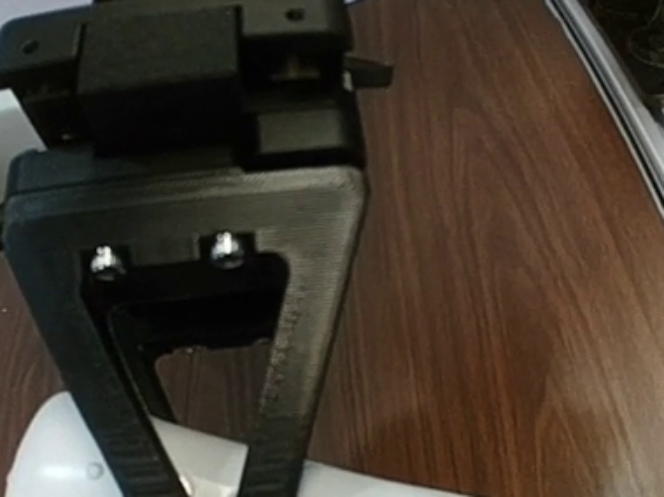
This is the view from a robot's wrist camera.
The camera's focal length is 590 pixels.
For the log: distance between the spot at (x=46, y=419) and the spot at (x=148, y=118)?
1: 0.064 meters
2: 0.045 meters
1

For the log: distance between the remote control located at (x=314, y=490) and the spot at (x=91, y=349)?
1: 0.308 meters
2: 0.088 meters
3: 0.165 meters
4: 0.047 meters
4

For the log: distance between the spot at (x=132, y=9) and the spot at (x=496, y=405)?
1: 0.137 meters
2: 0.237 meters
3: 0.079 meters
2

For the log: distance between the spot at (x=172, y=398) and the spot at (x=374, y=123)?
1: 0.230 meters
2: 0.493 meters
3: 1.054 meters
1

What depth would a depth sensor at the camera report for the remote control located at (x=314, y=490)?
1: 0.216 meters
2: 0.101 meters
2

